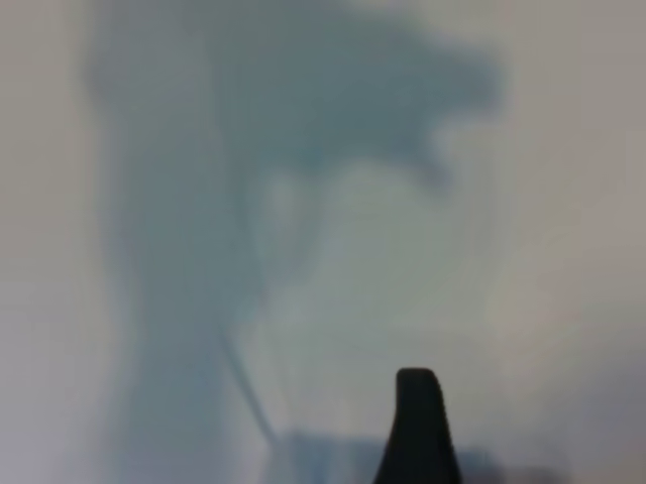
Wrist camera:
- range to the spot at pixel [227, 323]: 24 cm.
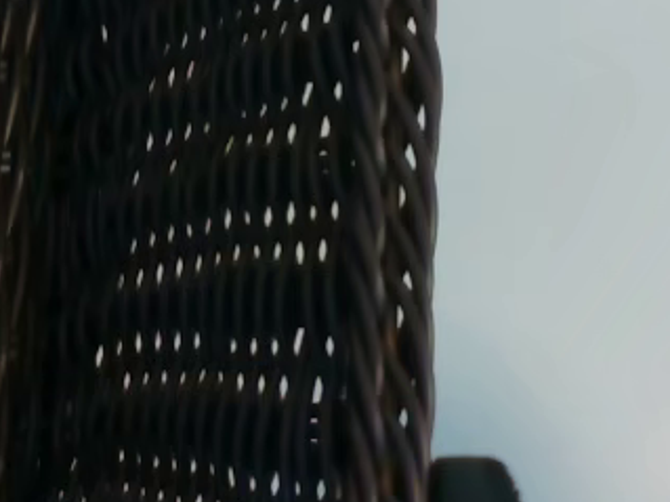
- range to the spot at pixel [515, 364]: 25 cm.
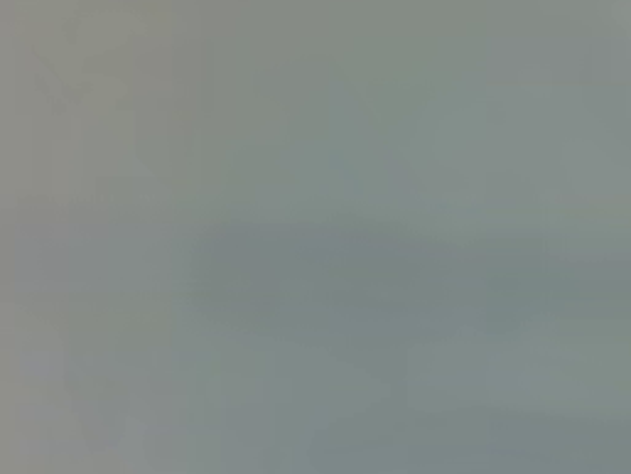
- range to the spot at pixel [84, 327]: 32 cm.
